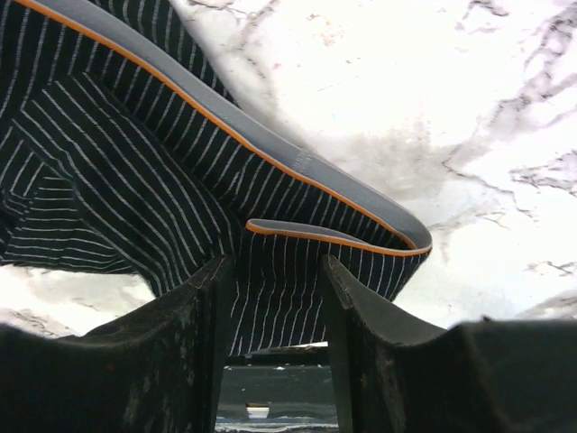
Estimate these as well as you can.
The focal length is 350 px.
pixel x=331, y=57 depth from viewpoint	5.5 in
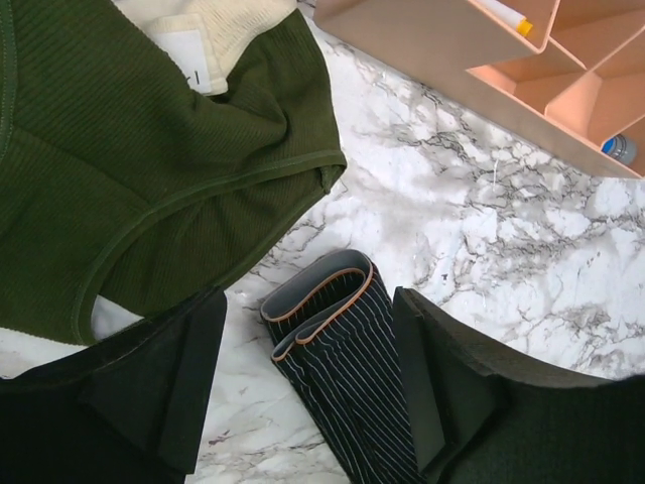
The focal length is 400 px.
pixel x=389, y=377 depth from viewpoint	10.9 in
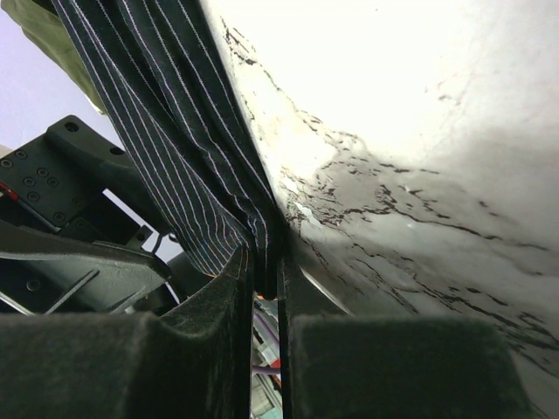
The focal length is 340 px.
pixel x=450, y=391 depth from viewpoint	1.1 in
